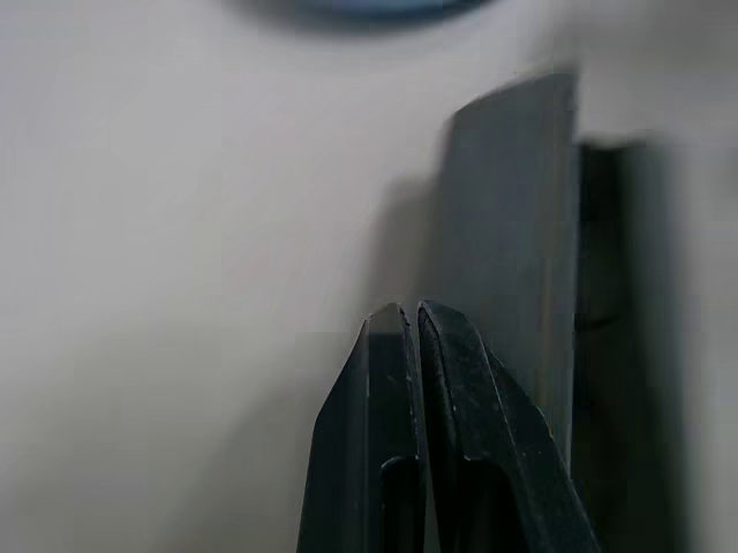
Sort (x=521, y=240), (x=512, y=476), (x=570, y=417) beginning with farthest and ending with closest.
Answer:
1. (x=521, y=240)
2. (x=570, y=417)
3. (x=512, y=476)

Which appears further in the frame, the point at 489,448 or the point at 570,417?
the point at 570,417

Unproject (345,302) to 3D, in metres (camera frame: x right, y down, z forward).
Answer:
(-0.008, 0.008, 0.154)

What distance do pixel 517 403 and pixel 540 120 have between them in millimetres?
75

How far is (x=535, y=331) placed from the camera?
0.288 ft

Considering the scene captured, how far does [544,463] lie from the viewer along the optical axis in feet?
0.190

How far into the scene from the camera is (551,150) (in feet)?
0.337

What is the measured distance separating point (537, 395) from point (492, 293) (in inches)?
1.09

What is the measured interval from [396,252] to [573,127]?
2.84 inches

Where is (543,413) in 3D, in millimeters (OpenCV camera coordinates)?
(30, 24, 79)

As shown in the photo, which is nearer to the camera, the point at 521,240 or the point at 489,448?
the point at 489,448

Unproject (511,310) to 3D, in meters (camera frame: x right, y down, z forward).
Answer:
(0.030, 0.007, 0.095)

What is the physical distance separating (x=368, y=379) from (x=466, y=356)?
0.052ft

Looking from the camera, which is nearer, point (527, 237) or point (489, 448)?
point (489, 448)

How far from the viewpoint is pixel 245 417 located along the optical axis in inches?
5.41

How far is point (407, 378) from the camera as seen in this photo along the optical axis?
0.068m

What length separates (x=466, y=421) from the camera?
62 millimetres

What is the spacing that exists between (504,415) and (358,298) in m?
0.095

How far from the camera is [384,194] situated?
17.3 cm

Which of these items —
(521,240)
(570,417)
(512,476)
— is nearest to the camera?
(512,476)

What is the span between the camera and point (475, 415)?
6.3 centimetres

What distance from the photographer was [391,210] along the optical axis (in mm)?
169
